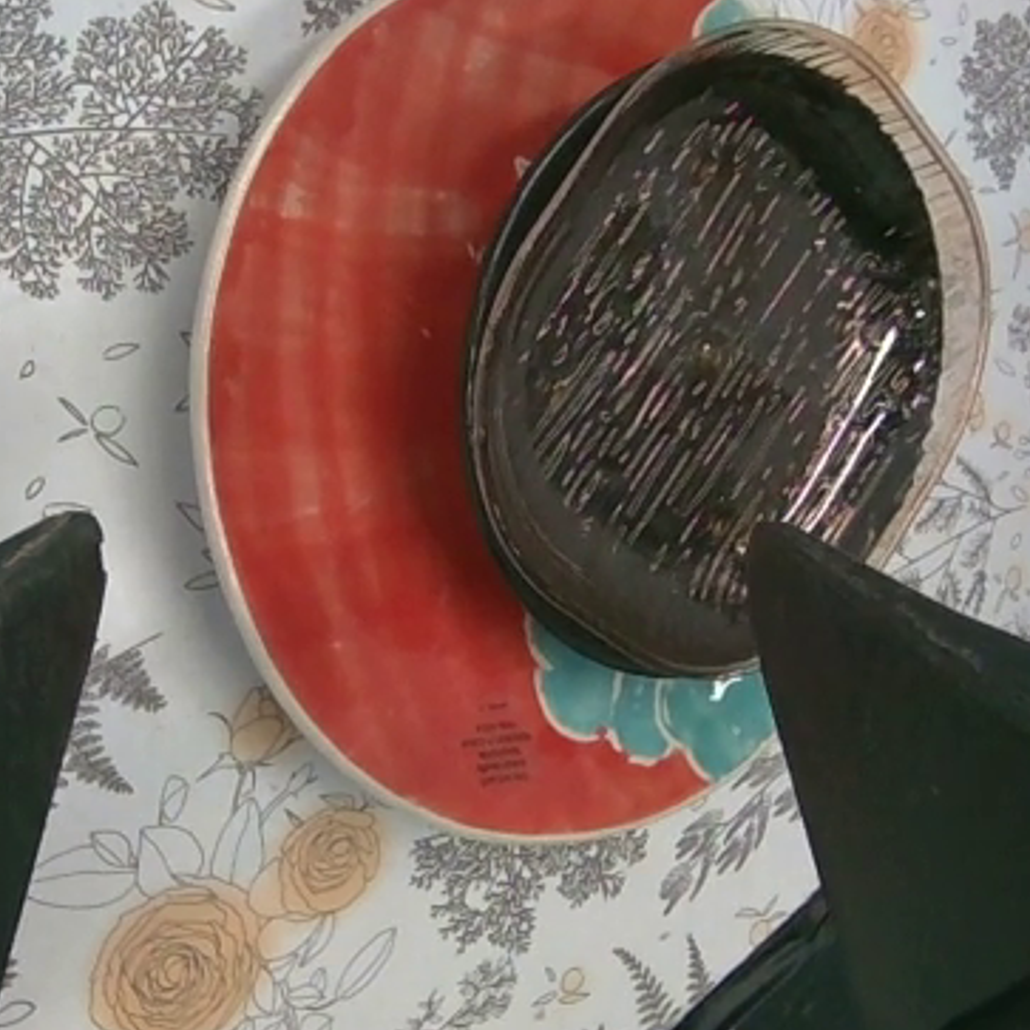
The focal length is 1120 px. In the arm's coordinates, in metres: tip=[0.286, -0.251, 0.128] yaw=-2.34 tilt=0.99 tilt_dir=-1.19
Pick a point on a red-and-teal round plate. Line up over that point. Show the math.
Red-and-teal round plate: at (392, 639)
Where the gripper would land: (207, 496)
Offset right in the image ≈ 0.048 m
Offset up in the image ≈ -0.034 m
Image right, in the arm's axes = (cos(yaw), sin(yaw)) = (cos(-2.34), sin(-2.34)) = (-0.696, -0.718)
Image up, in the arm's axes = (-sin(yaw), cos(yaw)) = (0.718, -0.696)
Move = offset right × image right + offset up × image up = 0.048 × (-0.696, -0.718) + (-0.034) × (0.718, -0.696) = (-0.058, -0.011) m
Target = tip + move = (0.286, -0.251) + (-0.058, -0.011) = (0.228, -0.262) m
Distance to move = √((-0.058)² + (-0.011)²) = 0.059 m
Already lined up (within 0.02 m)? 0.059 ≥ 0.02, so no
